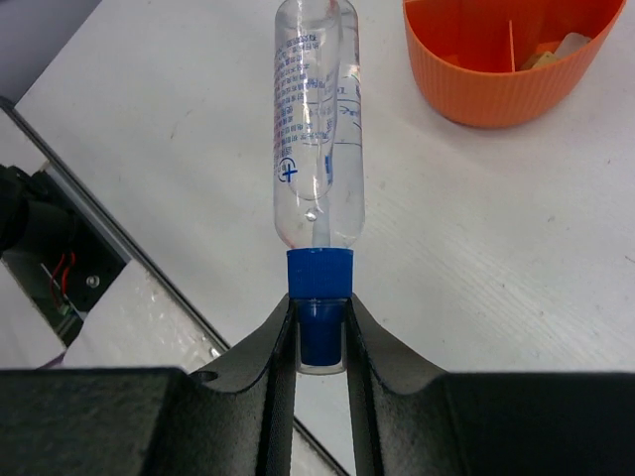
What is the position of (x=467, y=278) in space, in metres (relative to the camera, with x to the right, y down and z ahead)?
(0.119, 0.028, 0.324)

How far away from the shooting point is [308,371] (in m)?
0.125

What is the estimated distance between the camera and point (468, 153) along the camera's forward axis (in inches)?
13.70

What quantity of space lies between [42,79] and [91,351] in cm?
40.0

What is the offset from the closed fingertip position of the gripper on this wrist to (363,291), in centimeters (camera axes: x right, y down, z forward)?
(3.5, 2.4, 19.7)

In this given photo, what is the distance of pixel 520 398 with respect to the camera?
32 mm

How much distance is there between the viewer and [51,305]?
1.433ft

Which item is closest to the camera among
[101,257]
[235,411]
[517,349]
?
[235,411]

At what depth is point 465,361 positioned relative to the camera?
1.018 ft

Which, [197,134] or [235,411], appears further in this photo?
[197,134]

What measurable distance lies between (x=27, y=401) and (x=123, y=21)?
63.1 cm

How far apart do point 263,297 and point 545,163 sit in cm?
27.6

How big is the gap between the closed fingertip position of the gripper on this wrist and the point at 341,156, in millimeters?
51

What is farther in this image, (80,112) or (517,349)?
(80,112)

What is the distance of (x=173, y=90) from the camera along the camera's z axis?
46.5 centimetres

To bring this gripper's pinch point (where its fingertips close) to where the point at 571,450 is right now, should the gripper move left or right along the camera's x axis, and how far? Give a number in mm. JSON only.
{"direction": "right", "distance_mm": 20}

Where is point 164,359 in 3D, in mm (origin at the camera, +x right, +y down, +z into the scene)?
(-157, 113, 379)

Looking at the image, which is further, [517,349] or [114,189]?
[114,189]

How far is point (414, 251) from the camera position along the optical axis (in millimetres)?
341

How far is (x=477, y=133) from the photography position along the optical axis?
35.0 cm

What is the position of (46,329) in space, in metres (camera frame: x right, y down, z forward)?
(-0.311, 0.095, 0.430)

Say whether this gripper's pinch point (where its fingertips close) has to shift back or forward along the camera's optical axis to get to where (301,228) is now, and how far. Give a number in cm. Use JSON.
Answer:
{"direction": "back", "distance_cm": 2.2}

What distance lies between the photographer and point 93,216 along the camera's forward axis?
0.448m

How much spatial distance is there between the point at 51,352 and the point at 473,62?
20.06 inches

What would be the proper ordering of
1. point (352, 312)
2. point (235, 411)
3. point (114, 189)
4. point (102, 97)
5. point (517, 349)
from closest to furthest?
point (235, 411) → point (352, 312) → point (517, 349) → point (114, 189) → point (102, 97)

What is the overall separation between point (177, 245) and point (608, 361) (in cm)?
39.7

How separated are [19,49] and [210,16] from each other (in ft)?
1.000
